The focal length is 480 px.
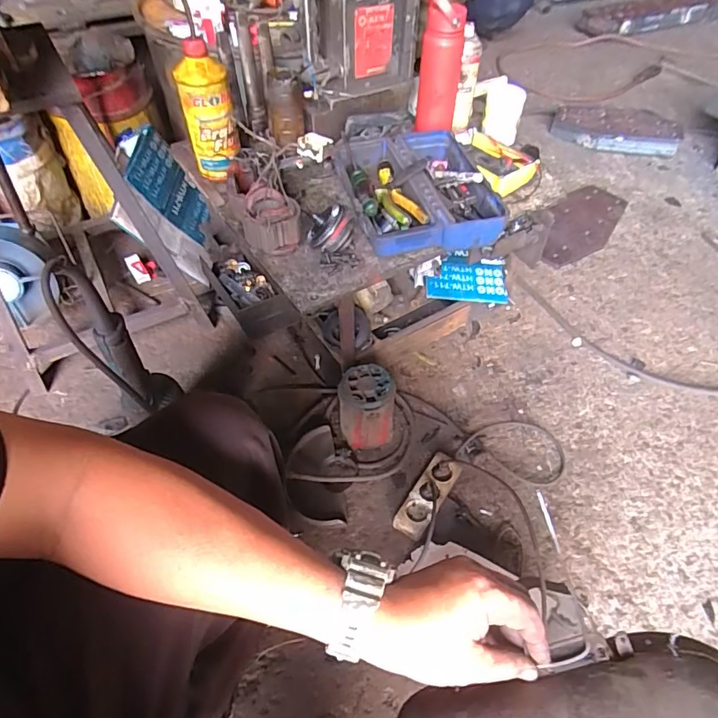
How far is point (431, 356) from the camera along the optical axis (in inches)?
42.63

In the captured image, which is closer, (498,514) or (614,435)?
(498,514)

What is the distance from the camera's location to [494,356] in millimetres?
1085

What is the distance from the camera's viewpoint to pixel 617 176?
1.591m

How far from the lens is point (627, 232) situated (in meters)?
1.390

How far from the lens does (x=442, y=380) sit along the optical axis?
1044 millimetres

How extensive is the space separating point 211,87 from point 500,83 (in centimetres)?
68.7

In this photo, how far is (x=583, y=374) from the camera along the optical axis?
1.052m

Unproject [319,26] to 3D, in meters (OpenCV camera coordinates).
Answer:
(-0.072, -0.631, 0.948)

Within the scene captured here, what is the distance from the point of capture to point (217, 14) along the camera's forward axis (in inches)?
40.56

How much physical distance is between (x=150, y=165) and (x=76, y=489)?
100.1 cm

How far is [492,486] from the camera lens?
880 mm

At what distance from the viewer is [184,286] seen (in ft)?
3.442

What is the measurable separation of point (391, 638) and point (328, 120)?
949 mm

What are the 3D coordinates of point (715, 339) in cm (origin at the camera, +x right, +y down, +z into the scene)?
(86.3, -4.6, 113.0)

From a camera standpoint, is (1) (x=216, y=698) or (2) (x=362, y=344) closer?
(1) (x=216, y=698)

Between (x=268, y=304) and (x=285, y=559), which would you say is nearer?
(x=285, y=559)

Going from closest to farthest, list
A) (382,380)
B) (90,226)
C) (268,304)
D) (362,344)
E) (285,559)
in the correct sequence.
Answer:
(285,559)
(268,304)
(382,380)
(362,344)
(90,226)

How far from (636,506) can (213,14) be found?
128.7cm

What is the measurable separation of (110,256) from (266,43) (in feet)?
2.092

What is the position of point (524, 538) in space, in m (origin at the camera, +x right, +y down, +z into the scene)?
(0.290, 0.314, 0.819)

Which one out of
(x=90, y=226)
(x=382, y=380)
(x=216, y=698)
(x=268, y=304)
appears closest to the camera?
(x=216, y=698)

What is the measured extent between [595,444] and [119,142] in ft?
3.991
